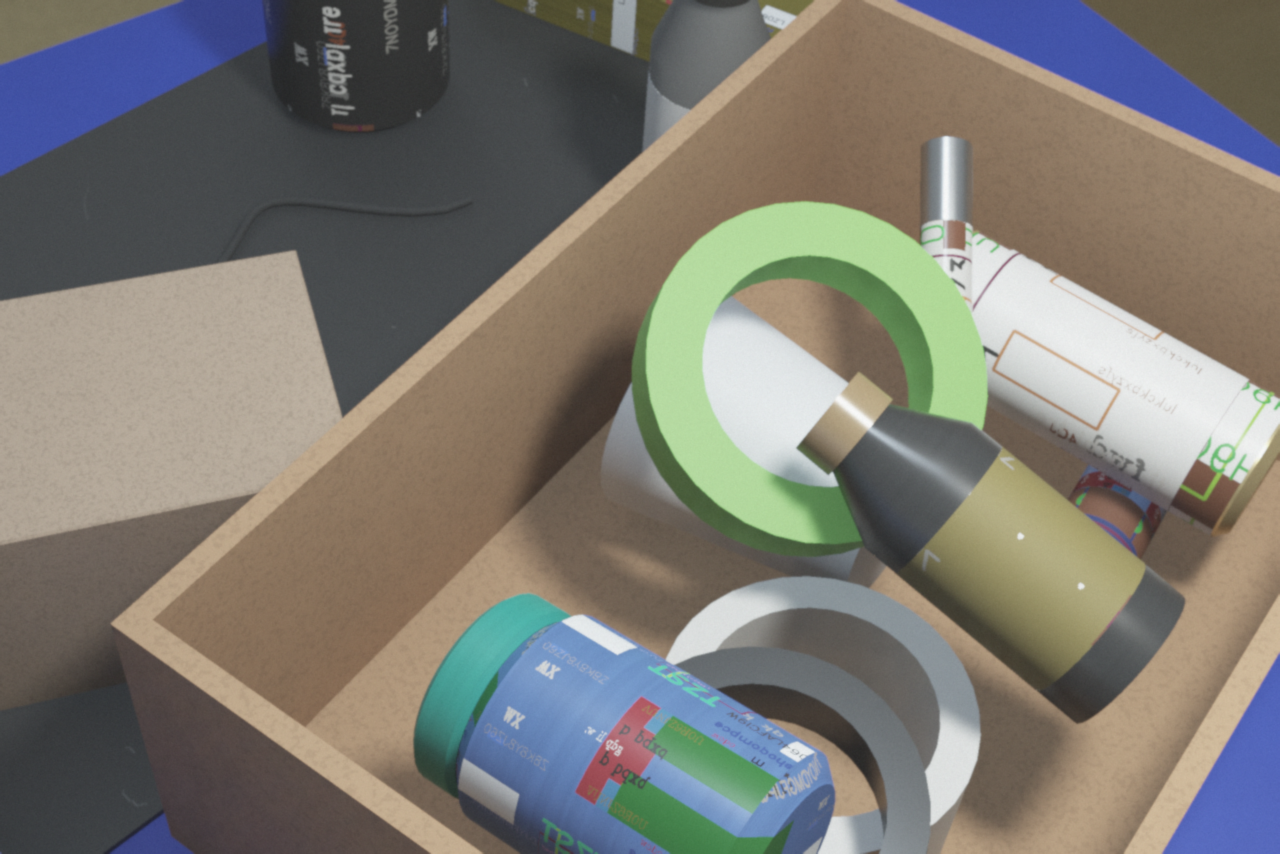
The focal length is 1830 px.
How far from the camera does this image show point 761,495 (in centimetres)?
56.6

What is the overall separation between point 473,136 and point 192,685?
386mm

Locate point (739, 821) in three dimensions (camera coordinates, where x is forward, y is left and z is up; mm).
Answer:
(449, -24, -97)

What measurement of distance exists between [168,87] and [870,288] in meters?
0.383

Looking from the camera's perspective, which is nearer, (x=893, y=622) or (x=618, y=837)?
(x=618, y=837)

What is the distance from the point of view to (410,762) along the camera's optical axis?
23.83 inches

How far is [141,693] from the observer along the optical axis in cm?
51.6

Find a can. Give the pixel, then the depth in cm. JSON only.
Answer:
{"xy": [1121, 392], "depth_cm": 62.3}

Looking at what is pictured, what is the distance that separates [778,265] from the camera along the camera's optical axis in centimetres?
59.3

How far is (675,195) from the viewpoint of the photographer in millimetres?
654

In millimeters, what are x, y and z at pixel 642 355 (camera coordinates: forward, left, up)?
(576, -1, 23)

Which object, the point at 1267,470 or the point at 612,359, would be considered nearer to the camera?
the point at 1267,470

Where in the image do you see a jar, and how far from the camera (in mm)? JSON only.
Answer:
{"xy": [609, 746], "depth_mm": 465}

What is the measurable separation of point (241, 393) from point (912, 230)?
0.980 feet

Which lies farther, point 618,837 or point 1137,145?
point 1137,145

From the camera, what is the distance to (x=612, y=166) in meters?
0.807

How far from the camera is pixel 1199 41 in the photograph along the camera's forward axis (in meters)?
2.224

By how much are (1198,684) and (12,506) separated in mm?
402

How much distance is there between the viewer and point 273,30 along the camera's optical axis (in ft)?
2.567
